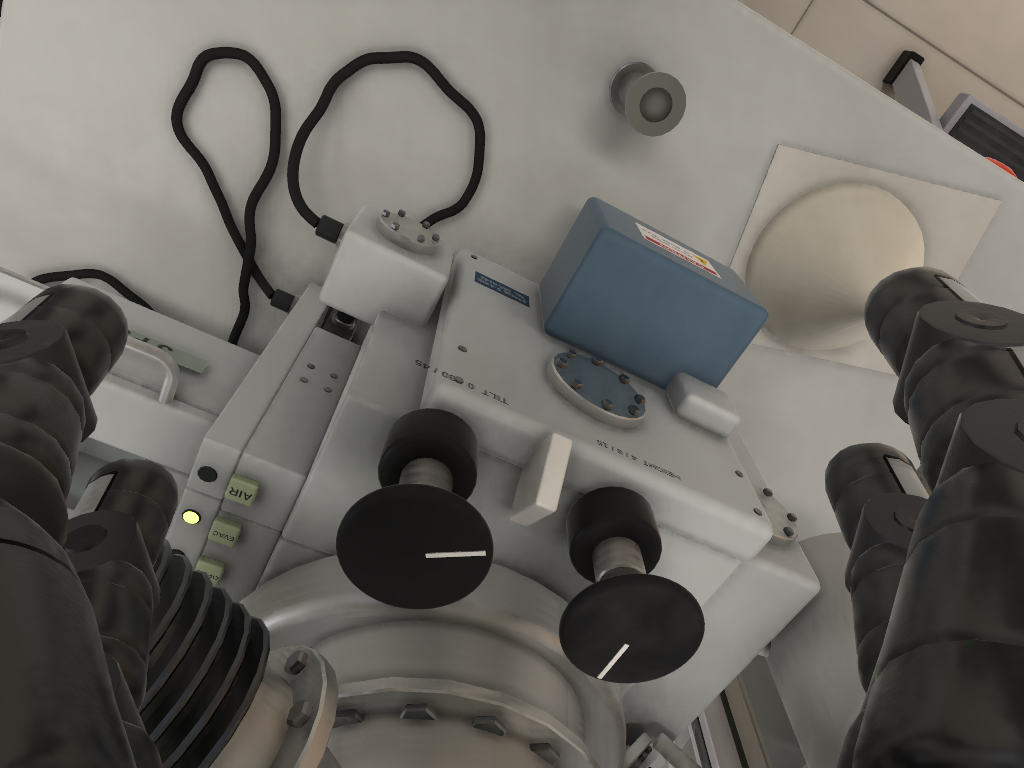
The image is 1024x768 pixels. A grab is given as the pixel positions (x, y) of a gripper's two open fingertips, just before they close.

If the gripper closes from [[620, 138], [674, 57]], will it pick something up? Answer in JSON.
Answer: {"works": true}

